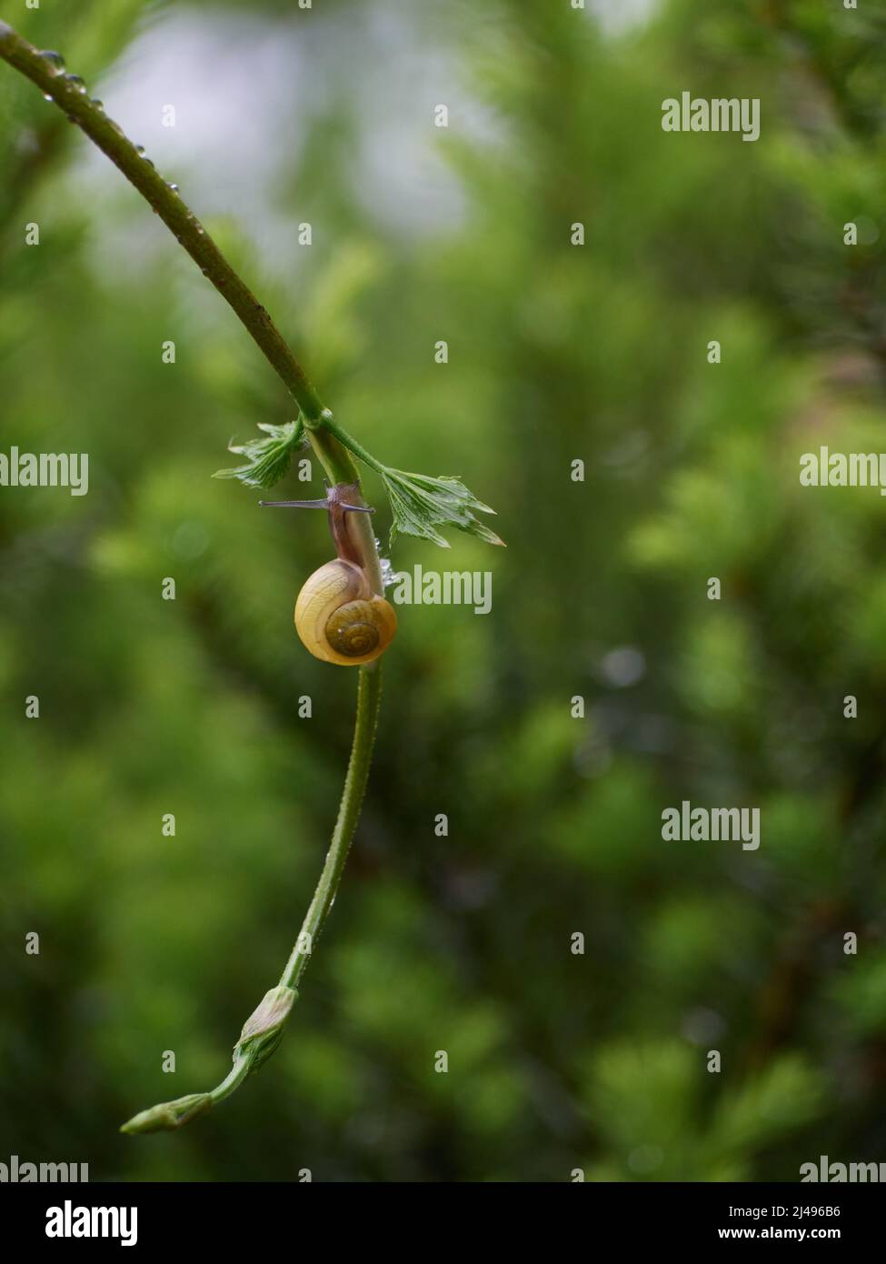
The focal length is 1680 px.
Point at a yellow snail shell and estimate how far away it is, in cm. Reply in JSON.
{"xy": [343, 616], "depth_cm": 24.6}
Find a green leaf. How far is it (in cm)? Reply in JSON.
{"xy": [433, 507], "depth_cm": 26.6}
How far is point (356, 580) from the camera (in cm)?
25.2
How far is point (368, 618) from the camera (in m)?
0.246
